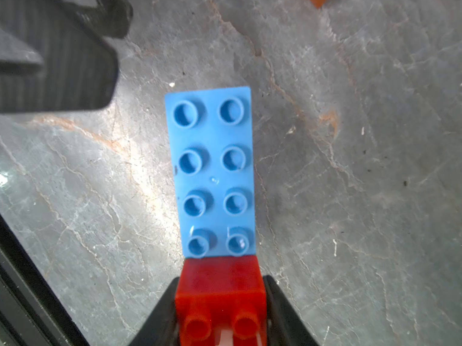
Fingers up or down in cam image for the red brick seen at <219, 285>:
up
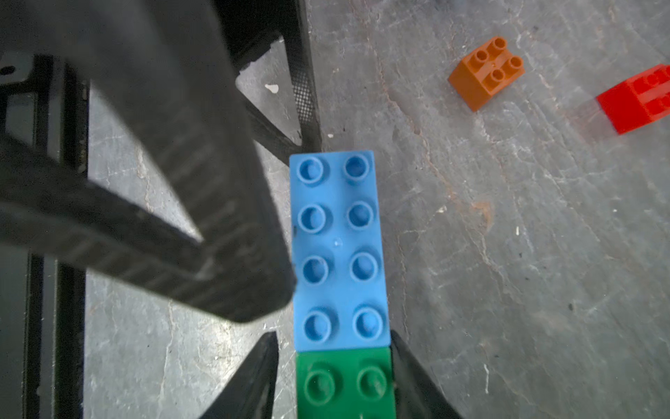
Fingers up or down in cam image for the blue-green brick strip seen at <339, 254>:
up
